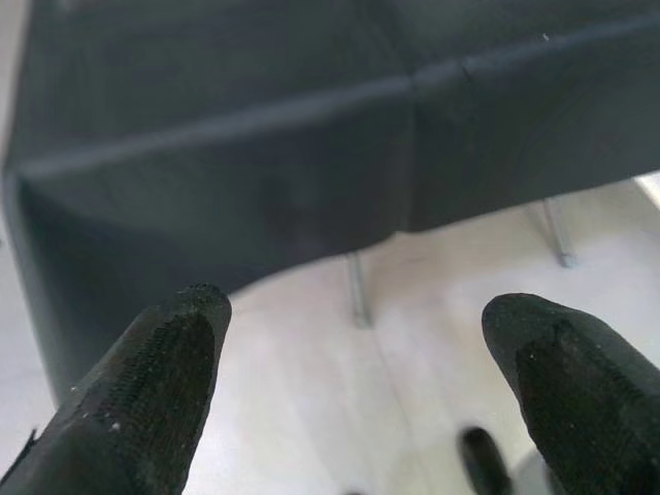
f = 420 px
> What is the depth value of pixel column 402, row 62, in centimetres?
17.4 centimetres.
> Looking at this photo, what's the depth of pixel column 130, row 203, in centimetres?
19.0 centimetres.
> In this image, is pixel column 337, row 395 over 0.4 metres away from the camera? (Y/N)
Y.
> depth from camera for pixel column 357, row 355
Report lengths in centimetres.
80.7 centimetres.
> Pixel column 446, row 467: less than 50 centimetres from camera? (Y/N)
N.
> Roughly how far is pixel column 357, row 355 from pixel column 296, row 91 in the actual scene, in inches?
27.4 inches.
